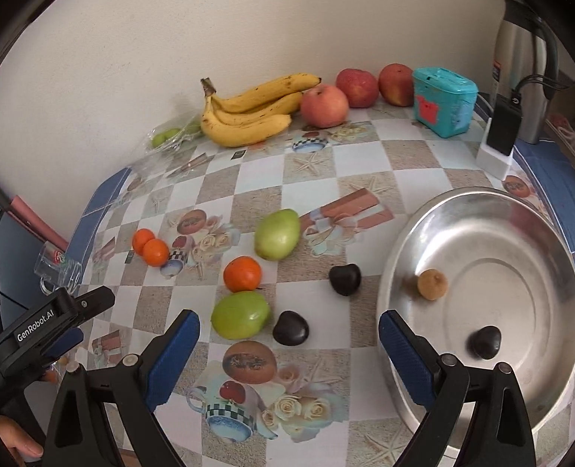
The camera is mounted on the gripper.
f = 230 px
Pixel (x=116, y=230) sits 0.354 metres from the camera.
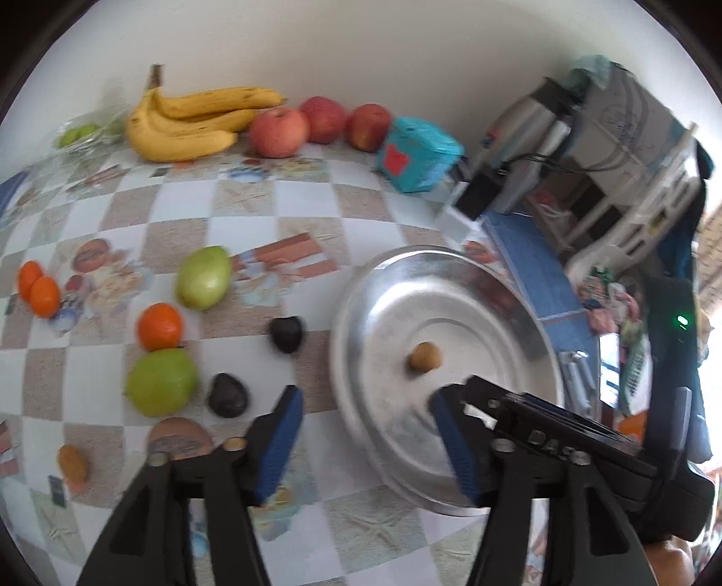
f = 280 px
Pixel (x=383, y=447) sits 0.173 metres from the camera.
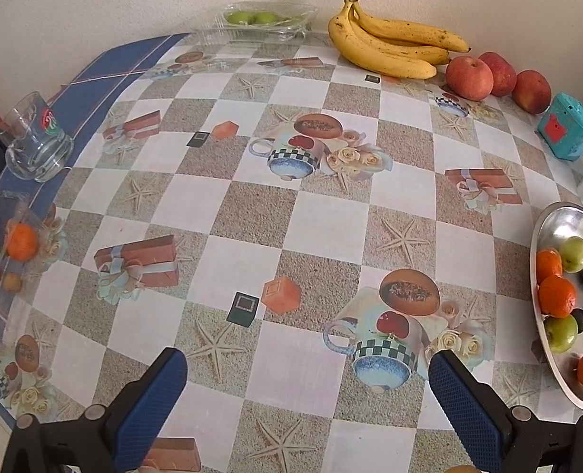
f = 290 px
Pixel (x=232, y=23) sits 0.415 metres from the camera.
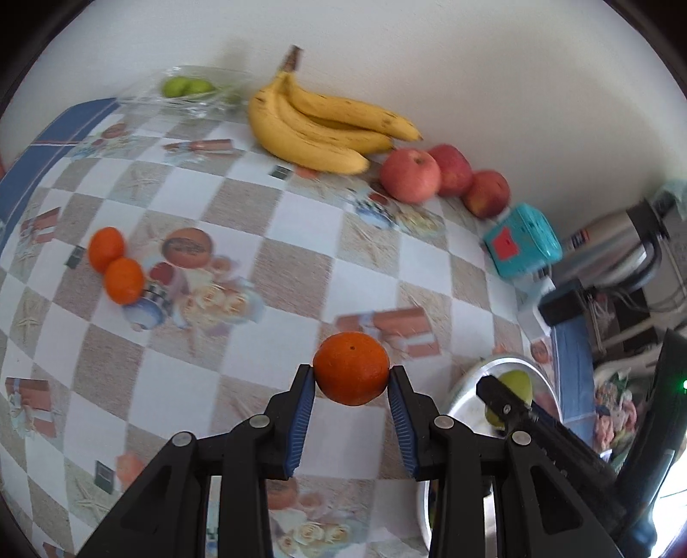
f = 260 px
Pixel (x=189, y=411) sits 0.150 metres from the camera.
